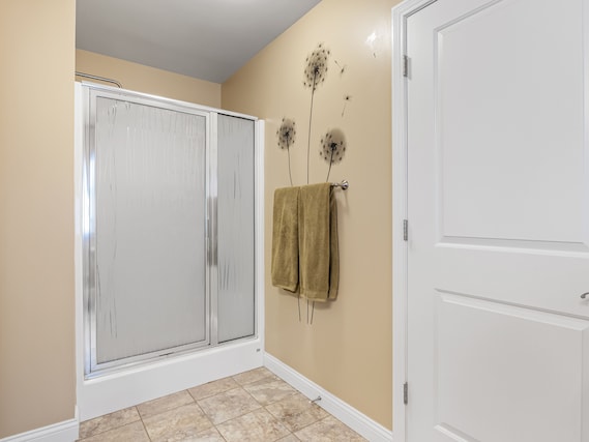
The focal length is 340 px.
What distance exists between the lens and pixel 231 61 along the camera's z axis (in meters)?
2.91

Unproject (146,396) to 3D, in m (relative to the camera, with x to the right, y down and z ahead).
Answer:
(-0.92, 1.10, 2.15)

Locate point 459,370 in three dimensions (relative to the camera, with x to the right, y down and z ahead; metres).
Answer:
(0.66, 0.59, 1.32)

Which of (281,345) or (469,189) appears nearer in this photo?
(469,189)

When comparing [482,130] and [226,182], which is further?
[226,182]

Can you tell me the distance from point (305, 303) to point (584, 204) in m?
1.57

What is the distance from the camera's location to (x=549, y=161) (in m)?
1.07

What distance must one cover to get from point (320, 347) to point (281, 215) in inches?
34.7

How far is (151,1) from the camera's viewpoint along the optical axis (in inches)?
84.5

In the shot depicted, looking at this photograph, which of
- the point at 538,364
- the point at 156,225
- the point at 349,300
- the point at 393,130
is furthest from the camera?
the point at 156,225

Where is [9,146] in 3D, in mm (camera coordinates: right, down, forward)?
(-1317, -345, 1632)

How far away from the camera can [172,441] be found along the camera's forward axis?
175 centimetres

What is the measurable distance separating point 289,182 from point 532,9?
1561mm

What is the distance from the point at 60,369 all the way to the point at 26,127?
3.92 ft

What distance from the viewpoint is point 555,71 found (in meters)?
1.05

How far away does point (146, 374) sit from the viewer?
2160 mm

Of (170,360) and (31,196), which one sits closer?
(31,196)

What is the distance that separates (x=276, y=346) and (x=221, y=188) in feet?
4.00

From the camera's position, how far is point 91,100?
6.74ft

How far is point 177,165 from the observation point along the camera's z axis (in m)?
2.34

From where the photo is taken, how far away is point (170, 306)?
2.32 metres

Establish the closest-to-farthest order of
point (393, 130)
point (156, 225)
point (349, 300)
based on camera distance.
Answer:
point (393, 130) → point (349, 300) → point (156, 225)

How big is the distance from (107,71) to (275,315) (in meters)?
2.45
